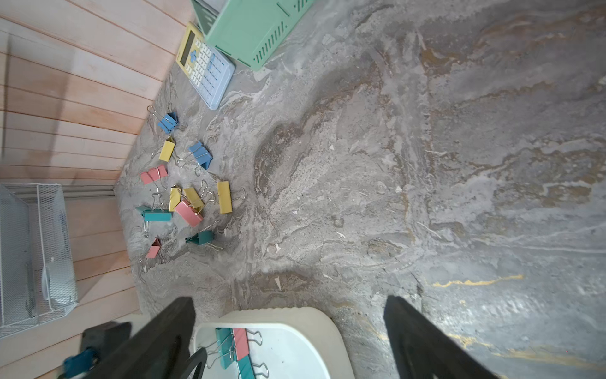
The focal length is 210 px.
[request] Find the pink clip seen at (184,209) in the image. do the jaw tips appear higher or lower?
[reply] lower
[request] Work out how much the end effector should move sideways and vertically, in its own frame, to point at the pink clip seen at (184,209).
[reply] 210mm to the left / 133mm down
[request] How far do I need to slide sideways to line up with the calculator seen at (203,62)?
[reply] 160mm to the left
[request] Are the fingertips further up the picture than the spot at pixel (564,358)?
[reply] yes
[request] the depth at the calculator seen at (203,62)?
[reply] 380mm
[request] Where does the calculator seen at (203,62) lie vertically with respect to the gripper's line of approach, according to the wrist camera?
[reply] 105mm up
